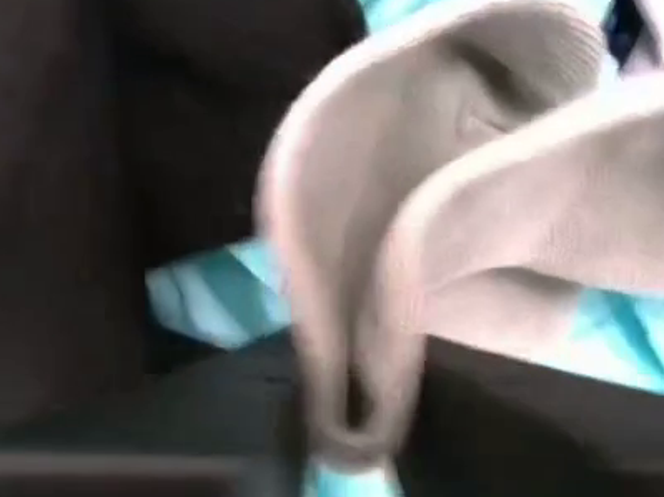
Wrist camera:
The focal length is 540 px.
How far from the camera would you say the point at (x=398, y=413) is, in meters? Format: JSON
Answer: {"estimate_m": 0.075}
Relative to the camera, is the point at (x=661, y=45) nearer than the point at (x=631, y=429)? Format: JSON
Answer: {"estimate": false}
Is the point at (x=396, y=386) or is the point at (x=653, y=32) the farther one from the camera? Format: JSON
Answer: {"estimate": "point at (x=653, y=32)"}
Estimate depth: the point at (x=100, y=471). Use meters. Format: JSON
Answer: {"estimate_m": 0.031}
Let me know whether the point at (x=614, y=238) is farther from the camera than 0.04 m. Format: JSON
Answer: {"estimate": true}
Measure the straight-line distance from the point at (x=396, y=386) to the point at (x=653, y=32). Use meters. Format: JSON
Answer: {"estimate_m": 0.199}
